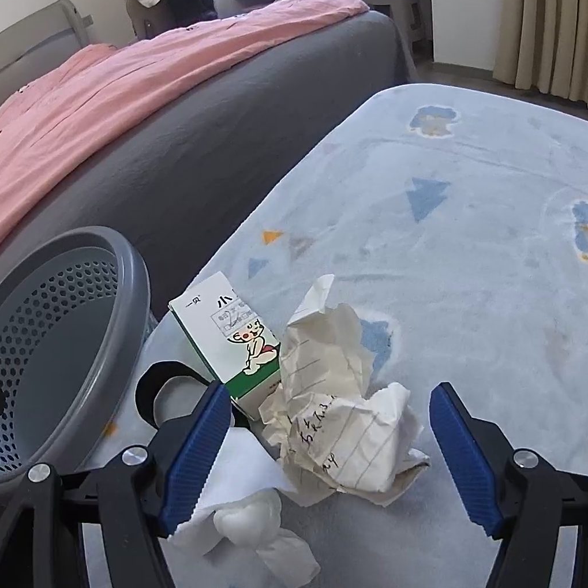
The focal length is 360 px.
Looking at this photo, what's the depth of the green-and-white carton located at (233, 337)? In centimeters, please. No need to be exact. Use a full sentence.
The distance between the lens and the green-and-white carton located at (233, 337) is 17 centimeters.

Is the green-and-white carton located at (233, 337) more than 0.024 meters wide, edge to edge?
yep

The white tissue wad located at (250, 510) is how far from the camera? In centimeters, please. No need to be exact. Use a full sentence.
Along the camera's viewing axis, the white tissue wad located at (250, 510) is 12 centimeters out.

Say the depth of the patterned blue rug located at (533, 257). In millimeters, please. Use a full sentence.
Measured from the camera, the patterned blue rug located at (533, 257) is 213 millimeters away.

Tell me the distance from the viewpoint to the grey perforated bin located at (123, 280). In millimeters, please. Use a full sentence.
The estimated depth of the grey perforated bin located at (123, 280) from the camera is 221 millimeters.

